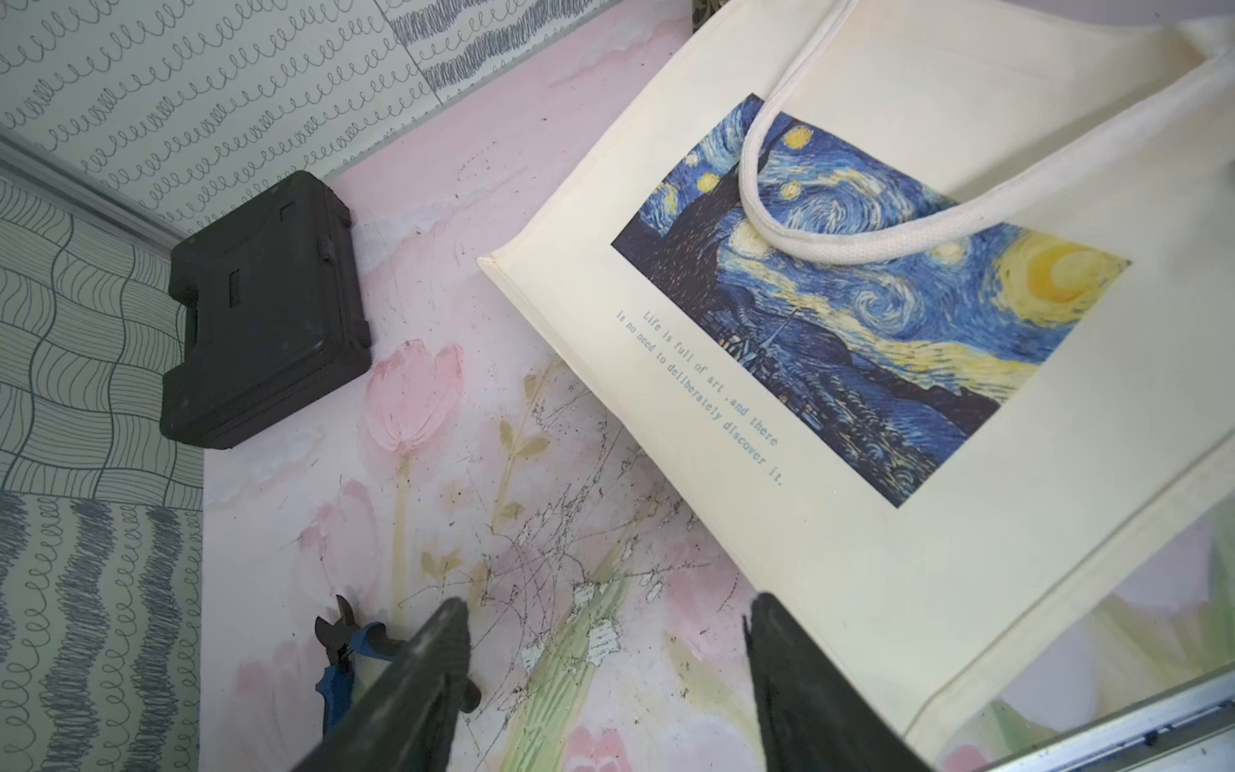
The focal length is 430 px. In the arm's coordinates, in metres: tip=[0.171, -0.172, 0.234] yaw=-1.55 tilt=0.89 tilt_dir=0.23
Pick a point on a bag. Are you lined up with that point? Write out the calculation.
Bag: pixel (936, 430)
Where the gripper would land if lowered straight down: (691, 585)
Gap right in the picture ~ 0.114 m
Gap up in the picture ~ 0.059 m
Picture right, in the arm's axes = (cos(yaw), sin(yaw)) = (cos(-1.55), sin(-1.55)) = (0.021, -1.000)
Picture up, in the arm's axes = (-sin(yaw), cos(yaw)) = (1.000, 0.021)
Move = gap right * picture right + gap up * picture up = 0.114 * (0.021, -1.000) + 0.059 * (1.000, 0.021) = (0.061, -0.113) m
Target = tip + move = (0.171, -0.172) + (0.061, -0.113) = (0.232, -0.285) m
Distance to move = sqrt(0.061**2 + (-0.113)**2) = 0.128 m
Lined up (within 0.02 m)? 0.128 >= 0.02, so no
